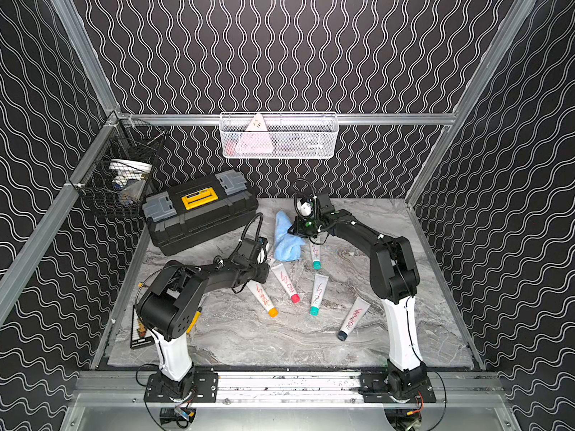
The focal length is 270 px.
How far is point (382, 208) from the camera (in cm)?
120.4
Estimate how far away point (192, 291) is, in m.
0.507
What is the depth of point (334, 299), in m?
0.931
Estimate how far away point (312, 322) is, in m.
0.881
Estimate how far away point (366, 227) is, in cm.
69.6
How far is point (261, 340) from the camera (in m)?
0.846
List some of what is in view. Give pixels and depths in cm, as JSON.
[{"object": "black toolbox yellow latch", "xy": [200, 211], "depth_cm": 96.3}, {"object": "white tube teal cap", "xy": [320, 283], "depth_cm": 95.3}, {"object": "white tube dark blue cap", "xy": [361, 306], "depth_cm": 91.2}]
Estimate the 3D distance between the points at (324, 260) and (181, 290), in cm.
61.8
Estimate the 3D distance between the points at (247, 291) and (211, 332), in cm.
17.8
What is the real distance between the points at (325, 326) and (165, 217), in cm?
65.4
